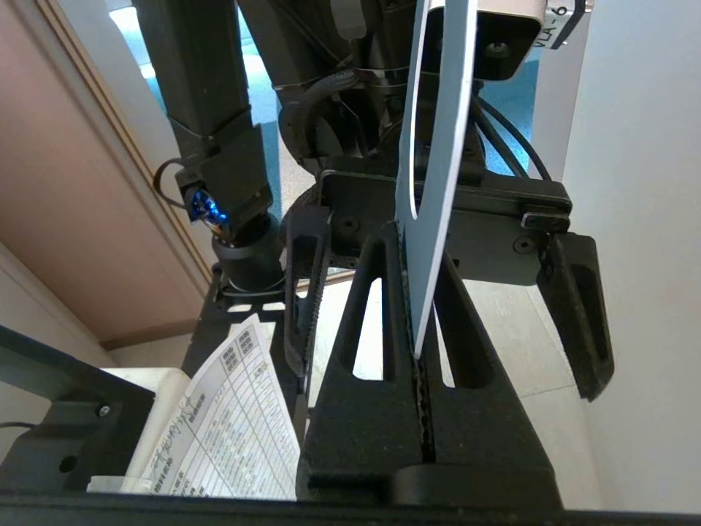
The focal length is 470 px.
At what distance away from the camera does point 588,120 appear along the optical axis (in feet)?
2.743

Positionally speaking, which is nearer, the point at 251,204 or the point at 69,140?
the point at 251,204

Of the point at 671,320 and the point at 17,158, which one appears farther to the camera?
the point at 17,158

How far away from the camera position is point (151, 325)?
3.976ft

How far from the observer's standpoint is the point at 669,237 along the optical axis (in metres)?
0.541

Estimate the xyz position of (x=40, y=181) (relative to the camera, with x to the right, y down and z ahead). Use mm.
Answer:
(-602, -158, 916)

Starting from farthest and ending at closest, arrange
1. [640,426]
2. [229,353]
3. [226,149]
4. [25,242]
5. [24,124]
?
[25,242]
[24,124]
[640,426]
[226,149]
[229,353]

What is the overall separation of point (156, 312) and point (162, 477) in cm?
101.6

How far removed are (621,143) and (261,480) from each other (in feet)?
2.150

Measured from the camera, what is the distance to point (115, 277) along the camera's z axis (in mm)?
1097

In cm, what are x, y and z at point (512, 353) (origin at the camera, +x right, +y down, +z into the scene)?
(37.5, 21.0, 107.5)

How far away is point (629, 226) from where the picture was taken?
66.2cm

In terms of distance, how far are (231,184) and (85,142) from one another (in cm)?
58.7

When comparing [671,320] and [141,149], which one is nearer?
[671,320]

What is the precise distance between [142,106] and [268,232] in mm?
555

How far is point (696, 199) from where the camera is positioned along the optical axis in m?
0.478

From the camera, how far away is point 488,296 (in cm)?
120.2

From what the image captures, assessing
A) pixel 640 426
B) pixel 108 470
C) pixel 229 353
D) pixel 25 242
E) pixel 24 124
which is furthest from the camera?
pixel 25 242

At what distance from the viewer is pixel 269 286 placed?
0.573 m

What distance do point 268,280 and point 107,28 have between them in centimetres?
60.5

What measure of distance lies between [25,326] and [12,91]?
1.632 ft

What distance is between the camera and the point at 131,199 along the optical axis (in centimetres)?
97.0

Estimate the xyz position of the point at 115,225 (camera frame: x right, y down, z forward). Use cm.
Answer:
(-50.1, -8.0, 100.5)
